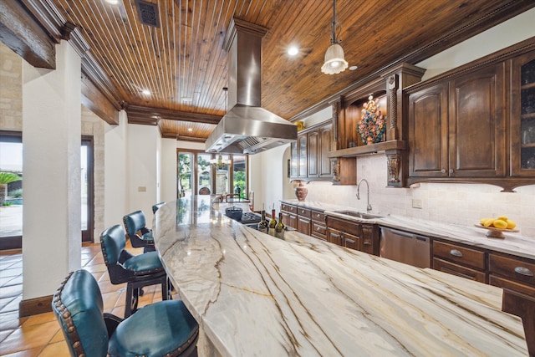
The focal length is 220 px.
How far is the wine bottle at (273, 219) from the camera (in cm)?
201.4
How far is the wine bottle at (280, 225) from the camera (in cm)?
190.1
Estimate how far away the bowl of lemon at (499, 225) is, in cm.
188.2
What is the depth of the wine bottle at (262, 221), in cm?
213.0
